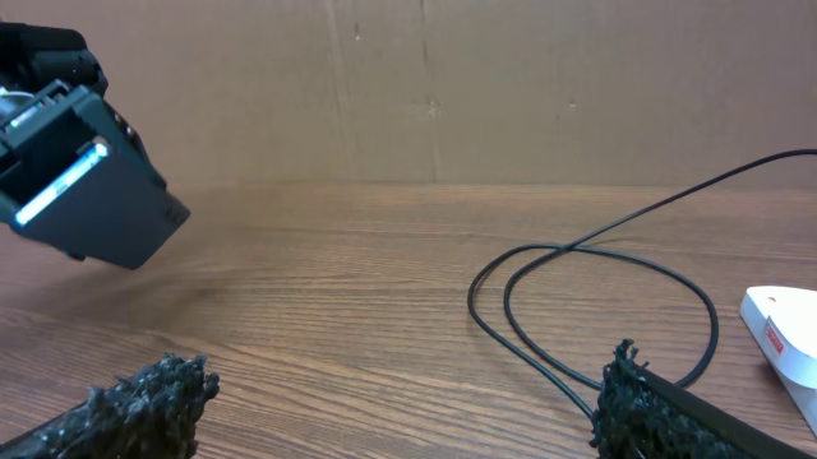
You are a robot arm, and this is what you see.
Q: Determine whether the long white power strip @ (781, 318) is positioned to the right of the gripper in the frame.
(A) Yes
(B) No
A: A
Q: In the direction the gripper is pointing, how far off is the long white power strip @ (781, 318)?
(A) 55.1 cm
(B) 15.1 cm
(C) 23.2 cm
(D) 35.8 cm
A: B
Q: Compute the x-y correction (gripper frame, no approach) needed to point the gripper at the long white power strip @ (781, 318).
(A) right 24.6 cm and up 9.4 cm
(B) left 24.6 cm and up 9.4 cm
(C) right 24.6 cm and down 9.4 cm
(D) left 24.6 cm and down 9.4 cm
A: C
